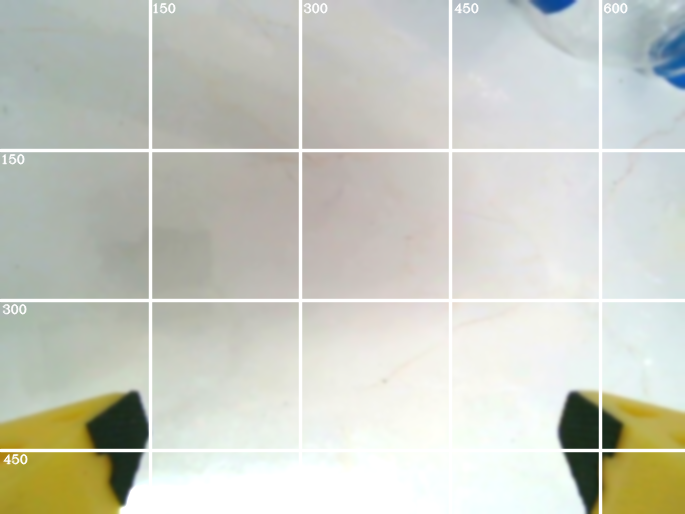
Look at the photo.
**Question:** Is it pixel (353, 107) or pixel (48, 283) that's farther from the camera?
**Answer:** pixel (353, 107)

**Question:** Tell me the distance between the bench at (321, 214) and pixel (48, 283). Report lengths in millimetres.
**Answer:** 89

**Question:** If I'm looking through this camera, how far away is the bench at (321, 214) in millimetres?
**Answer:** 157

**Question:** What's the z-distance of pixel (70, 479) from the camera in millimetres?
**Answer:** 71

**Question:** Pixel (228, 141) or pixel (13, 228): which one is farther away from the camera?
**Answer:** pixel (228, 141)

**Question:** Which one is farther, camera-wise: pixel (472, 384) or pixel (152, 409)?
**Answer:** pixel (472, 384)

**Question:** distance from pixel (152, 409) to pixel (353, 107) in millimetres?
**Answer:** 128

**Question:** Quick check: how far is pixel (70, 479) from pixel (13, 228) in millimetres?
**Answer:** 83

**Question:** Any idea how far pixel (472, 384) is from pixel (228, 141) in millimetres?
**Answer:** 141

